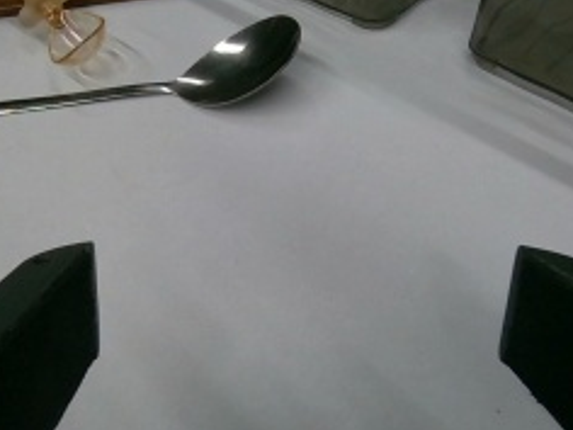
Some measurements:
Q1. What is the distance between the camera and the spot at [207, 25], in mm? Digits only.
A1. 227

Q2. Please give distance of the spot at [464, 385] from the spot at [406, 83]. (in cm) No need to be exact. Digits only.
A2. 11

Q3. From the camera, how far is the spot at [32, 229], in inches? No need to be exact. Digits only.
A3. 6

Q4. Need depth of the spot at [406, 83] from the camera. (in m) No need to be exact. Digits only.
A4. 0.20

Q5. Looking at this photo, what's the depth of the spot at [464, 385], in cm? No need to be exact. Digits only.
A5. 13

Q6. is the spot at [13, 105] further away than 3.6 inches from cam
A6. Yes.

